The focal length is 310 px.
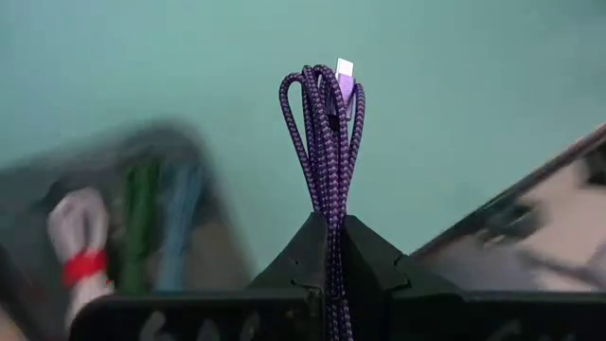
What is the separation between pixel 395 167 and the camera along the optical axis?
0.372m

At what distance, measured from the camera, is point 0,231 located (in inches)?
9.42

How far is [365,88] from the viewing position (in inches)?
13.39

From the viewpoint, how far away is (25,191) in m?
0.242

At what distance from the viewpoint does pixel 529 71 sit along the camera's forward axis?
431mm

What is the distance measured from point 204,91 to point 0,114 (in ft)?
0.496

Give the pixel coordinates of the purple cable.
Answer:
(325, 142)

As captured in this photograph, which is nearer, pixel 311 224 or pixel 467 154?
pixel 311 224

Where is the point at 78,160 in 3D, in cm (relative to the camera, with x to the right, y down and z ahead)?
(-19.0, -1.1, 25.3)

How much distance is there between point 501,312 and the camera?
0.035 meters

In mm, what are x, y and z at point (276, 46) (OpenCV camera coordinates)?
(-29, -124, 299)

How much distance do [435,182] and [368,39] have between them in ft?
0.647

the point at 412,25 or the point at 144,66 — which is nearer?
the point at 144,66

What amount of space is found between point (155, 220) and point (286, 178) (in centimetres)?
13.1

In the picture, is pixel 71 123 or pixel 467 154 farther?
pixel 467 154

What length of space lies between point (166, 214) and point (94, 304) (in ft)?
0.878

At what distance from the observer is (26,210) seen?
243mm

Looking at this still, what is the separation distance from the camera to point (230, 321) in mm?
34
